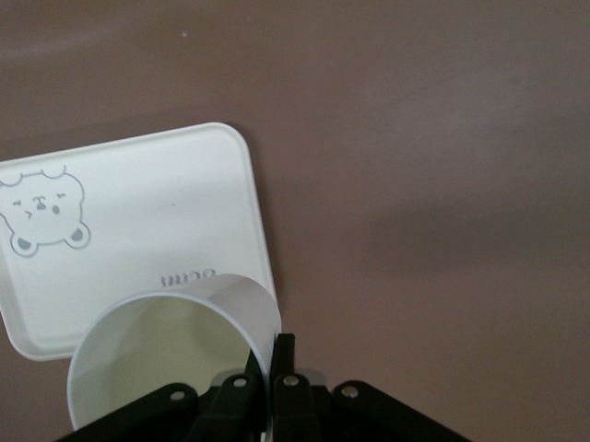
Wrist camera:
Let me know the depth of the spot at pixel 290,86.

345 millimetres

Could you estimate how far the spot at pixel 406,45 is from the camera?

332 millimetres

For this image, determine the depth of the spot at pixel 23,244.

390 millimetres

